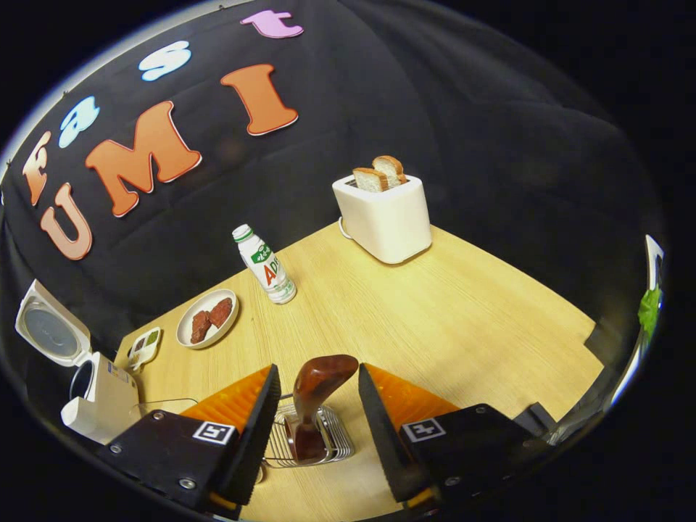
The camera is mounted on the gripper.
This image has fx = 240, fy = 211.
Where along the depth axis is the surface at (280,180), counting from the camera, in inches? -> Somewhere near 26.7 inches.
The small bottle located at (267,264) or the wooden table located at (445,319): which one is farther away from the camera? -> The small bottle is further.
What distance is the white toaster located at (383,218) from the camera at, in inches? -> About 15.6 inches from the camera.
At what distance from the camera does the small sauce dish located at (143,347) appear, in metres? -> Looks like 0.463 metres.
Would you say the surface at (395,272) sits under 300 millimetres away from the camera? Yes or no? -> no
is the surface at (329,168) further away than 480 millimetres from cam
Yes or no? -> yes
